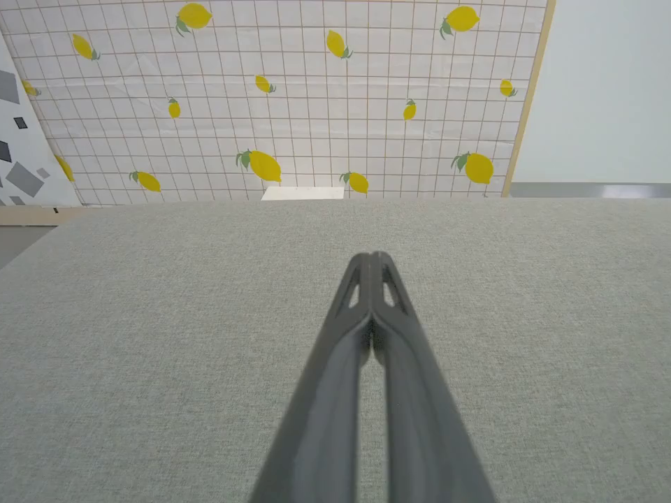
What's the depth of the spot at pixel 486,299 in this frame (mm)? Tell me briefly.
Maybe 291 millimeters.
How far off is the spot at pixel 34,424 from the spot at pixel 233,383 (mm)? Tell me briefly.
Best guess: 129 millimeters.
If I'm looking through this camera, how far away is the spot at pixel 34,424 (mm)? Tell me briefly.
The depth is 231 millimeters.
What distance is the spot at pixel 233,383 from the camera at (mm)? Tell me briefly.
246 millimeters or so.
Check if the spot at pixel 143,265 is closer to camera than the spot at pixel 23,232.
yes
Give me the range from the camera to the spot at pixel 589,449. Measure in mm. Tell me briefly.
It's about 193 millimeters away.
How far are the spot at pixel 486,299 and the spot at pixel 143,265 from each other (mm)? Tell me briefly.
They're about 337 millimeters apart.
